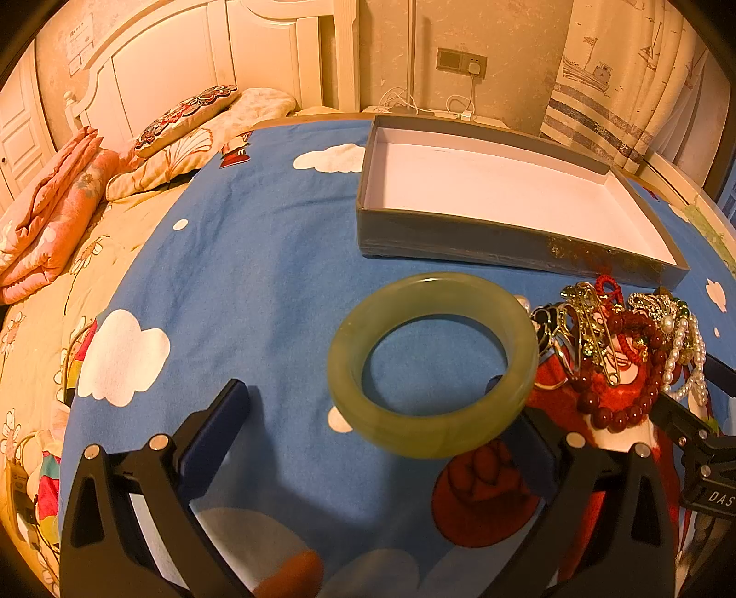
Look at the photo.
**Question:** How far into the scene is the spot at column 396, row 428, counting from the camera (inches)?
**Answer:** 3.2

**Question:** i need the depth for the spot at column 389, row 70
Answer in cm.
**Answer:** 73.0

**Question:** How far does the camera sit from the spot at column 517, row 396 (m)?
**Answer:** 0.077

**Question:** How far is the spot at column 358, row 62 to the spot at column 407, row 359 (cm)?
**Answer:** 99.8

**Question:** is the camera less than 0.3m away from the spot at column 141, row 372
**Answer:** Yes

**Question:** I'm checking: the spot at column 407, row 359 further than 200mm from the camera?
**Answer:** No

